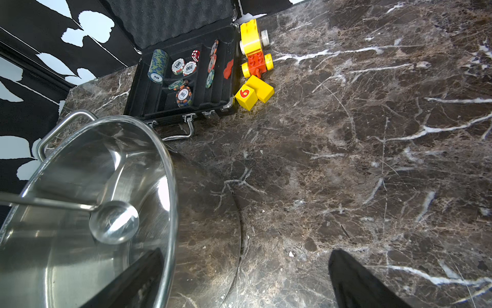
Q1. Estimate the distance from the fingertips to the pot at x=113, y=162. [cm]
A1. 26.8 cm, roughly.

